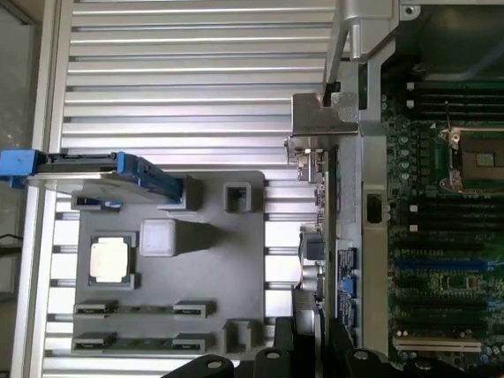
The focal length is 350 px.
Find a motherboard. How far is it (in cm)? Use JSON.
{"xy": [475, 150], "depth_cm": 38.5}
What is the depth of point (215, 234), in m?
0.401
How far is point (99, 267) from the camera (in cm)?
38.6
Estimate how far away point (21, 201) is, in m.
1.172
